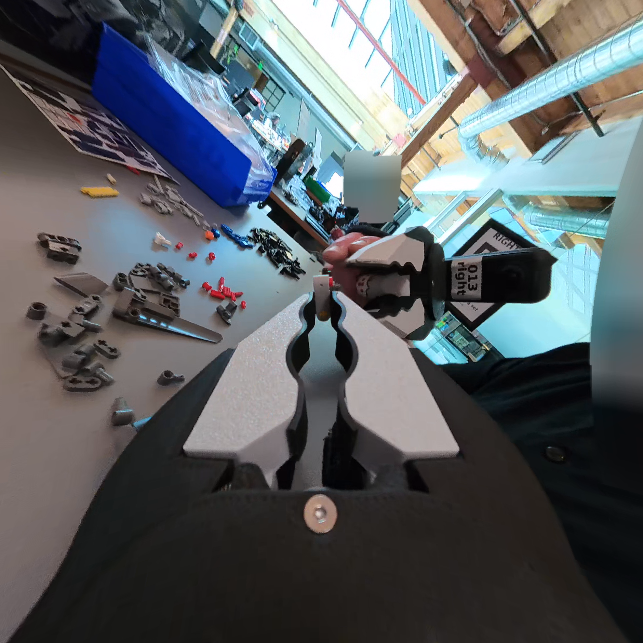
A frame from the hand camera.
Tell me how far into the scene the printed mat seen at (83, 119) sits, measured from the camera.
14.9 inches

Which is nearer in depth, the grey table seen at (47, 439) or the blue bin seen at (171, 129)?
the grey table

What distance is the small grey brick assembly seen at (321, 284) from the camera at?
5.4 inches

Find the depth of the spot at (532, 435).
9.9 inches

Camera-to-spot at (333, 457) range?
9.7 inches

